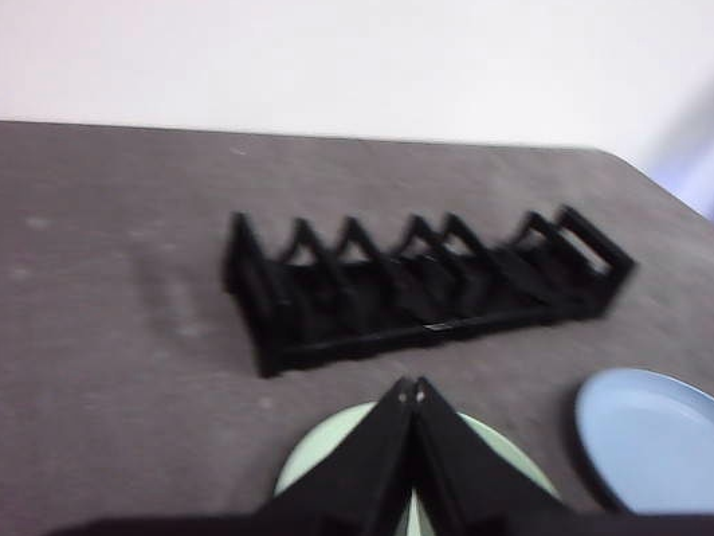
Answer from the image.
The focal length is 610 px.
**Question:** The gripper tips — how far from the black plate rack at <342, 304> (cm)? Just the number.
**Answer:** 34.6

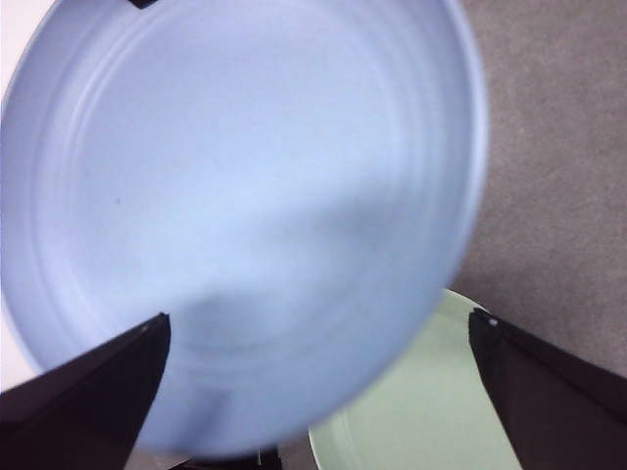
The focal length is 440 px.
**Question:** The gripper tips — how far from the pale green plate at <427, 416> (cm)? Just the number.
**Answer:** 24.8

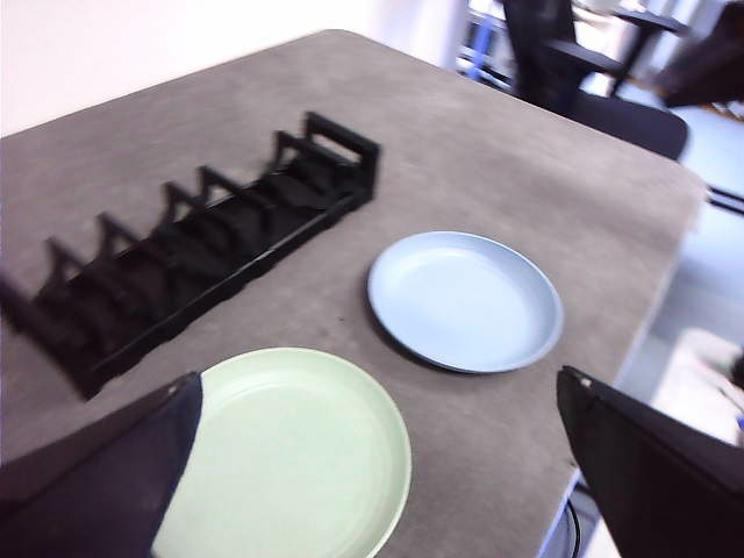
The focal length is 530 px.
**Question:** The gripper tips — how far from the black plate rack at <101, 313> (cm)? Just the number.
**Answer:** 42.5

